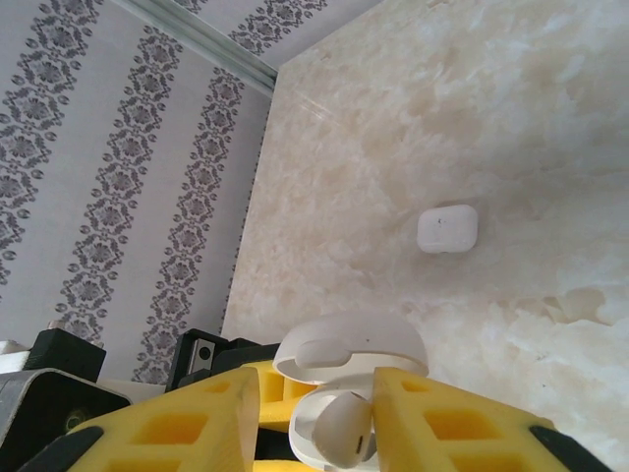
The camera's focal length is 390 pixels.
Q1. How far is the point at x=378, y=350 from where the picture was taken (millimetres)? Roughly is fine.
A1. 93 millimeters.

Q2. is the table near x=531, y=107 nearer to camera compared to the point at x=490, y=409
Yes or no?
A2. No.

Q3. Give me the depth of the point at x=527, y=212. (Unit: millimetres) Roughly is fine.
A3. 328 millimeters.

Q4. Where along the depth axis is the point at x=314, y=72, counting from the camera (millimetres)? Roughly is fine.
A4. 653 millimeters.

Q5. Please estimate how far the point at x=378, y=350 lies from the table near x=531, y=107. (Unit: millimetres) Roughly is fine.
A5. 348 millimeters.

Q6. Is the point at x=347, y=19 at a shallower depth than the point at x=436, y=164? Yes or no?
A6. No.

